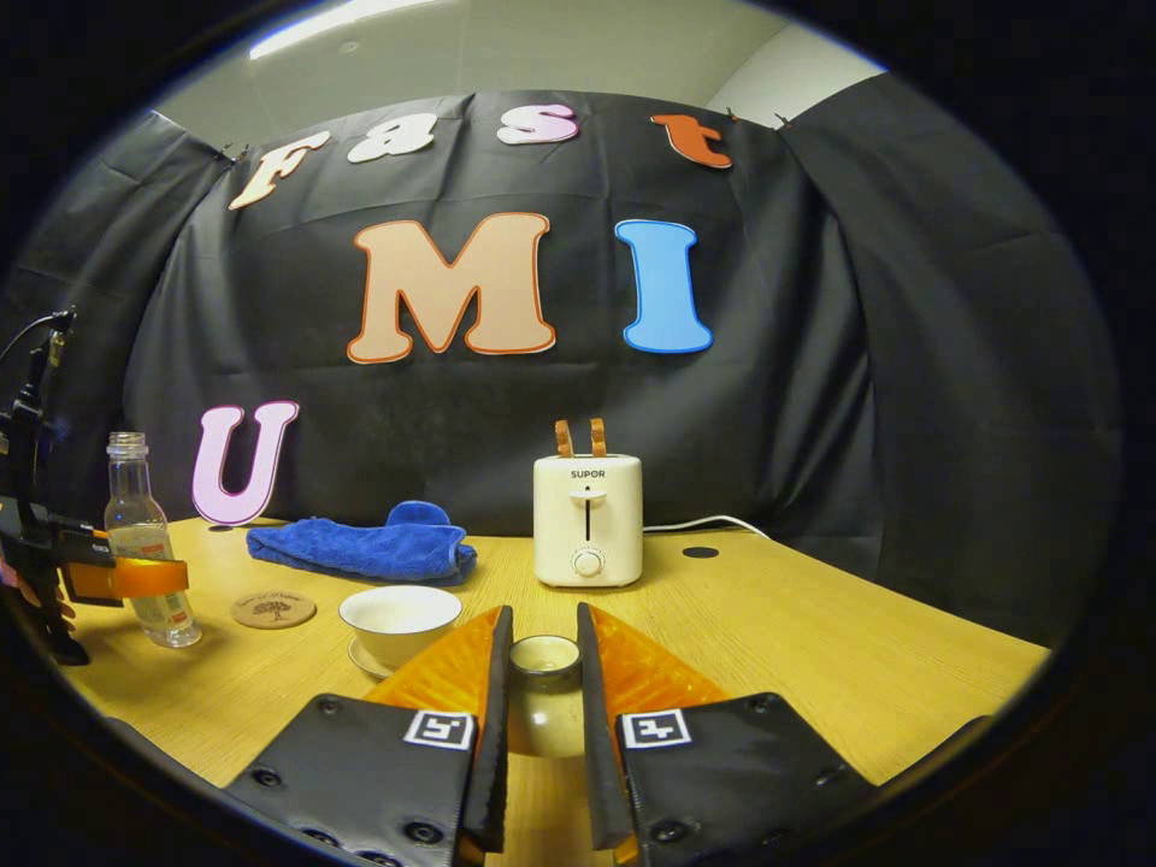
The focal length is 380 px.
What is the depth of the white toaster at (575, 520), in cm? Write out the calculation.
True size: about 12.4 cm
Opposite edges: (534, 520), (642, 520)
Apparent size = 642 - 534 = 108 px
Depth = focal length * true size / apparent size = 380 * 12.4 / 108 = 43.6 cm
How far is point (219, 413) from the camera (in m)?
0.62
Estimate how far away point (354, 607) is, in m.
0.23
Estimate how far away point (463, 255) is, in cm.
62.9
